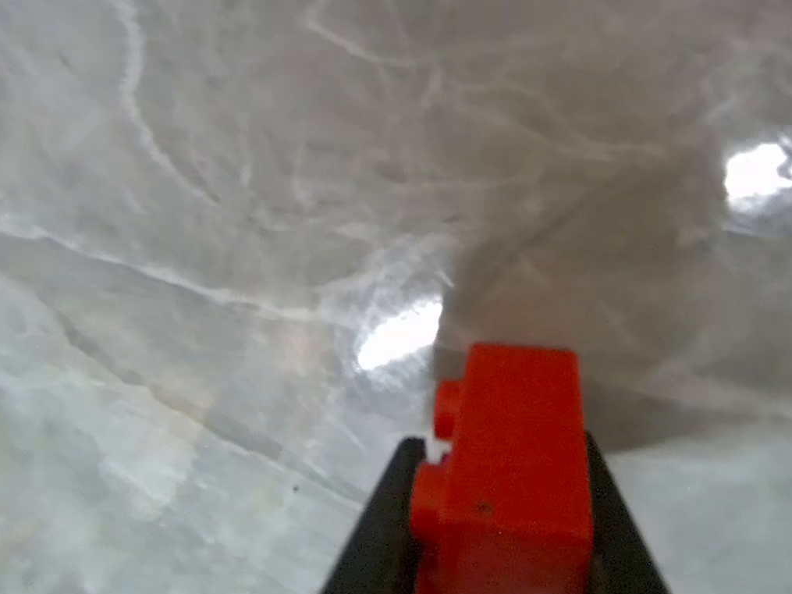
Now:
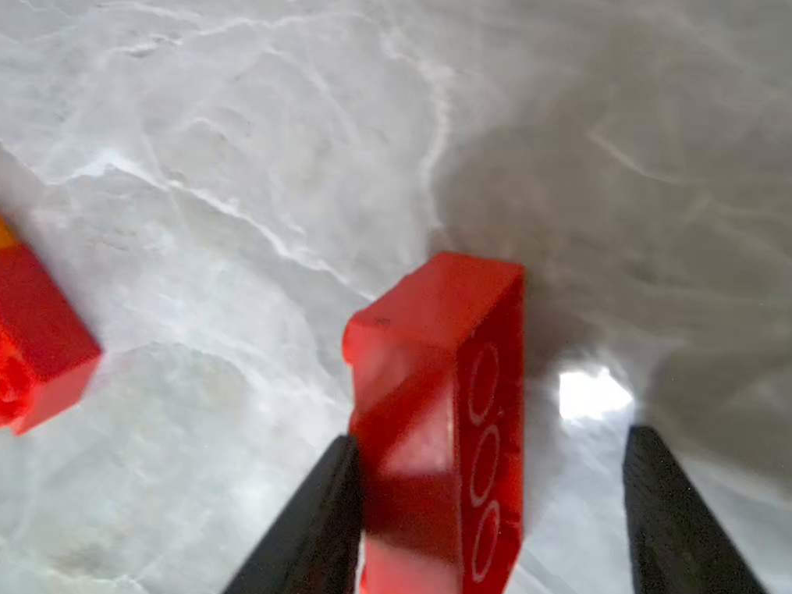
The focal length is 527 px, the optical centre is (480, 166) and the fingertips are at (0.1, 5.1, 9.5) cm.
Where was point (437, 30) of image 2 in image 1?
out of view
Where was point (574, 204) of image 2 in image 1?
[306, 107]
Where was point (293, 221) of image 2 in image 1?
out of view
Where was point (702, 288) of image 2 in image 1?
[452, 177]
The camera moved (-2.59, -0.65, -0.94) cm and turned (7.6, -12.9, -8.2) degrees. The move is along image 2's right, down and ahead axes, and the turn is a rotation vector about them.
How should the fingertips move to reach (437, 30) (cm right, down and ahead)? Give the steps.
Match in image 1: out of view, so can't triangulate
Estimated depth ≈ 10.5 cm
Right of the camera ≈ -0.9 cm
Down from the camera ≈ -2.5 cm
From the fingertips = (right, down, depth) - fingertips = (-0.9, -2.5, 10.5) - (0.1, 5.1, 9.5) = (-1.0, -7.6, 1.0) cm
If I closed now, would that point be between the fingertips? no
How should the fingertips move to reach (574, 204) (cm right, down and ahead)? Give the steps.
Match in image 1: (306, 107)
Lens distortion: small
Corrected for the turn = (306, 107) rotated by (-7.6, 12.9, 8.2) degrees = (436, 164)
Parallax in x = 436 - 574 = -138 px
Pixels from centre = 436 - 480 = -44 px
Depth = (focal length * move right - pixels from centre * move ahead) / parallax = (527 * (-2.59) - (-44) * (-0.94)) / (-138) = (-1364.93 - 41.36) / (-138) = -1406.29 / (-138) = 10.2 cm
Right of the camera = (x - centre x) * depth / focal length = (574 - 480) * 10.2 / 527 = 1.8 cm
Down from the camera = (y - centre y) * depth / focal length = (204 - 166) * 10.2 / 527 = 0.7 cm
From the fingertips = (right, down, depth) - fingertips = (1.8, 0.7, 10.2) - (0.1, 5.1, 9.5) = (1.7, -4.4, 0.7) cm
If I closed now, would that point be between the fingertips? no
